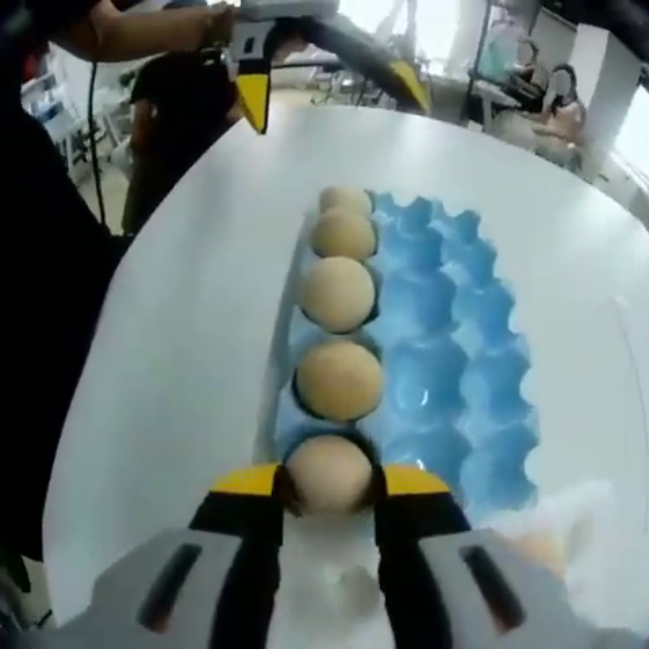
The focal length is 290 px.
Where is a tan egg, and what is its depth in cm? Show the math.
Location: (340, 375)
Endpoints: (296, 381), (383, 381)
Size in the image = 383 - 296 = 87 px
Real size: about 3.9 cm
Depth = focal length * real size / size in the image = 290 * 3.9 / 87 = 13.0 cm
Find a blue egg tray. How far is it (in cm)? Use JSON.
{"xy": [453, 415], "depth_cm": 12.8}
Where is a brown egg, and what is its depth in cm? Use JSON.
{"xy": [330, 472], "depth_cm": 10.1}
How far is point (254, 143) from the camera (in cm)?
34.0
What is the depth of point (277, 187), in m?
0.273
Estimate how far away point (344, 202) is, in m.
0.190
